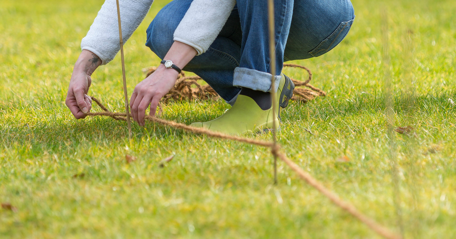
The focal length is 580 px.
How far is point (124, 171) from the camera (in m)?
1.22
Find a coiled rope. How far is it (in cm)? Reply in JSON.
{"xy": [211, 94], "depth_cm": 182.9}
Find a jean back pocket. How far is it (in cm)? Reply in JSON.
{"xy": [332, 39], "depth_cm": 153.9}
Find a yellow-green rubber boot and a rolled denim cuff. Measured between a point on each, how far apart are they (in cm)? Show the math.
Yellow-green rubber boot: pixel (250, 114), depth ≈ 142.0 cm
Rolled denim cuff: pixel (254, 79), depth ≈ 138.5 cm
Offset across the image ≈ 8.3 cm
Depth offset = 142.0 − 138.5 = 3.5 cm
Straight-line distance = √(offset across the image² + depth offset²) = √(8.3² + 3.5²) = 9.0 cm
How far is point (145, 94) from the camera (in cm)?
129.2
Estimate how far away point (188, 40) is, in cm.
132.3
